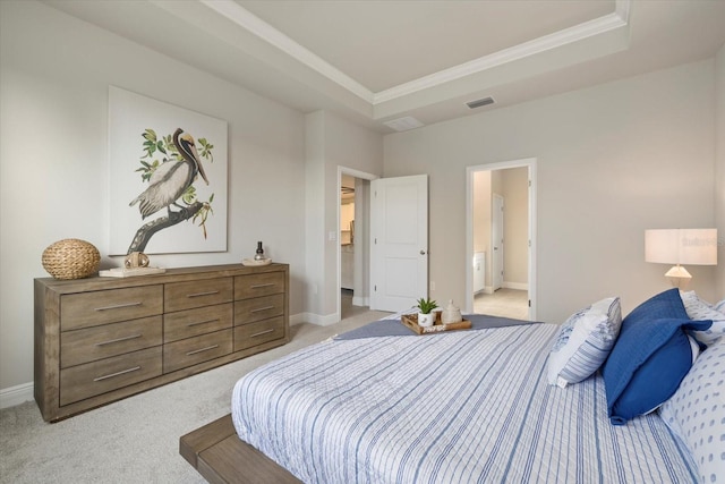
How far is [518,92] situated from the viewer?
3.59 m

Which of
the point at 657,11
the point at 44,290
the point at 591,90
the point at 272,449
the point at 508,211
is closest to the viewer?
the point at 272,449

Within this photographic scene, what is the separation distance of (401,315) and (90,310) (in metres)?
2.07

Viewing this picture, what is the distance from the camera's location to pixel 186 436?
132 centimetres

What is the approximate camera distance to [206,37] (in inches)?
102

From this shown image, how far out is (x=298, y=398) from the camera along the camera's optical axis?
3.72 feet

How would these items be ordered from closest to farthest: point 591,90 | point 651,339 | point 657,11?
point 651,339 < point 657,11 < point 591,90

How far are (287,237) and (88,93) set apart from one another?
7.39ft

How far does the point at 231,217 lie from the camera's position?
345 centimetres

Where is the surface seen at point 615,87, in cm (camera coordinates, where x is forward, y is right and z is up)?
(335, 267, 162)

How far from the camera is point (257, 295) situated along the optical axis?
10.2 feet

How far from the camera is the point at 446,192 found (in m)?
4.55

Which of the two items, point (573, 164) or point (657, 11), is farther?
point (573, 164)

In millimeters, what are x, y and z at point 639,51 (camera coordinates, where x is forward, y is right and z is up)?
(2793, 2433, 1672)

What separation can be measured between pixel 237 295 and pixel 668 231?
3.71 meters

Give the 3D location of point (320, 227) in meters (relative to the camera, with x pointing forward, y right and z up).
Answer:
(4.16, -0.56, 0.19)

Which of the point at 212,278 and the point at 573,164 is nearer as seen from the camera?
the point at 212,278

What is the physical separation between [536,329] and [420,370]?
1.06m

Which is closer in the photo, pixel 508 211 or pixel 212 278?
pixel 212 278

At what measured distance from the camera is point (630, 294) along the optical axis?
10.8ft

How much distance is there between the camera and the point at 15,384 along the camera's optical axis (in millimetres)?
2154

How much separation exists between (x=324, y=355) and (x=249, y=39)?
2823 mm

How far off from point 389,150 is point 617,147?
293 centimetres
